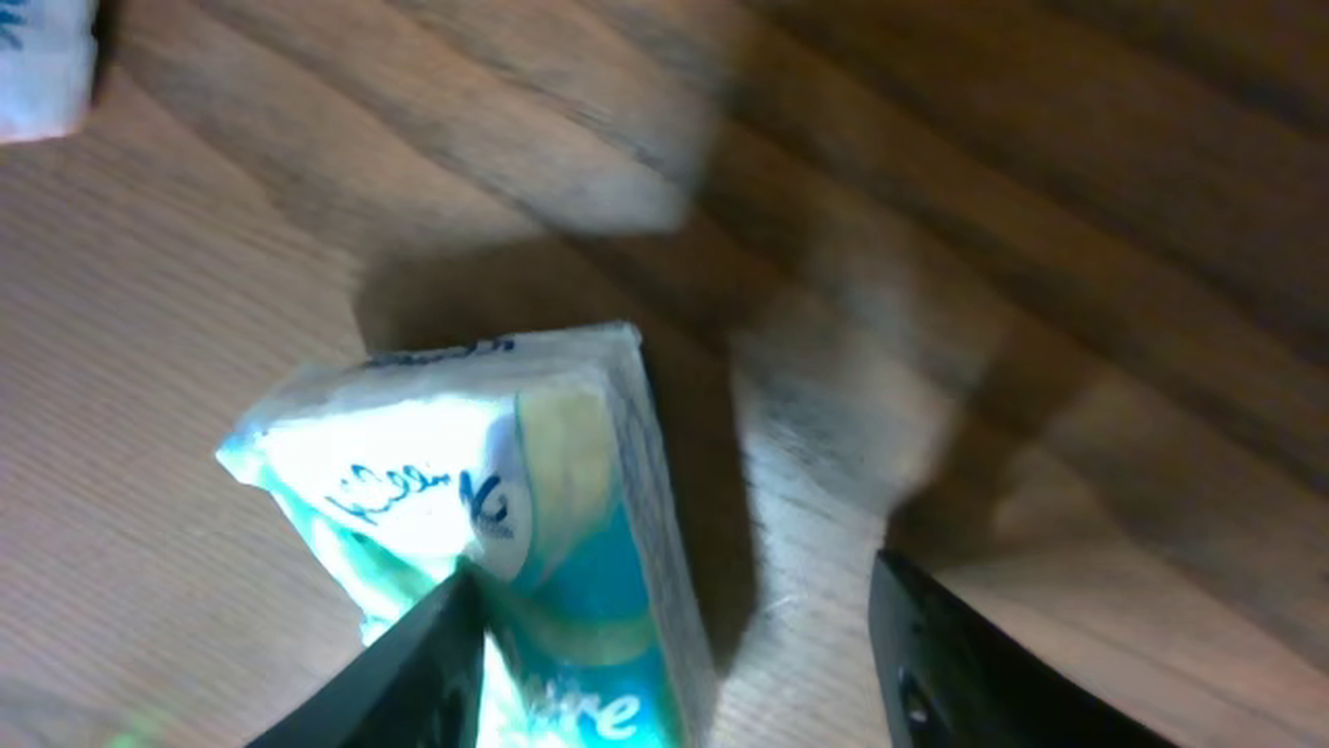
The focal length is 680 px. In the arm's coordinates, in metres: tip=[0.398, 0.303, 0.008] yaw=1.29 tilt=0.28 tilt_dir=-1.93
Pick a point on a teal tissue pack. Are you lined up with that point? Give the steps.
Teal tissue pack: at (468, 456)
Where the gripper would land: (657, 618)
Offset right in the image ≈ -0.021 m
Offset up in the image ≈ 0.027 m
Image right, in the arm's axes = (cos(yaw), sin(yaw)) = (cos(1.29), sin(1.29)) = (0.277, 0.961)
Image up, in the arm's axes = (-sin(yaw), cos(yaw)) = (-0.961, 0.277)
Move = offset right * image right + offset up * image up = -0.021 * (0.277, 0.961) + 0.027 * (-0.961, 0.277) = (-0.032, -0.013) m
Goal = tip + move = (0.398, 0.303) + (-0.032, -0.013) = (0.366, 0.290) m
Length of the move = sqrt((-0.032)^2 + (-0.013)^2) = 0.035 m
Lined up (within 0.02 m)? 0.035 >= 0.02, so no
